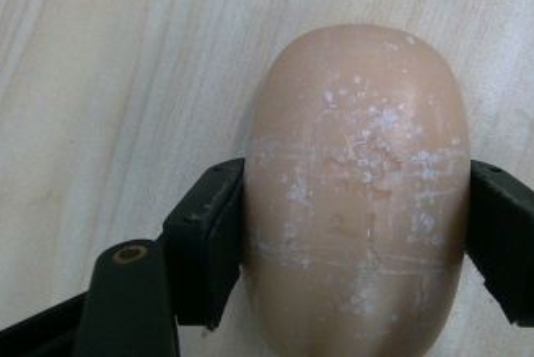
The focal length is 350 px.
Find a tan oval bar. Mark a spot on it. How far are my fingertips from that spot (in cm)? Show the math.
Where the fingertips would meet: at (351, 185), depth ~ 11.4 cm
Tan oval bar: at (358, 186), depth ~ 7.1 cm
Ahead = object depth - fingertip depth = 7.1 - 11.4 = -4.3 cm
Right of the fingertips ~ -0.2 cm
Down from the fingertips ~ -0.2 cm
Distance = sqrt(ahead**2 + right**2 + down**2) = sqrt((-4.3)**2 + (-0.2)**2 + (-0.2)**2) = 4.3 cm
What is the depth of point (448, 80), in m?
0.080
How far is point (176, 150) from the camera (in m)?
0.109
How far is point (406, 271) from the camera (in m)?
0.072
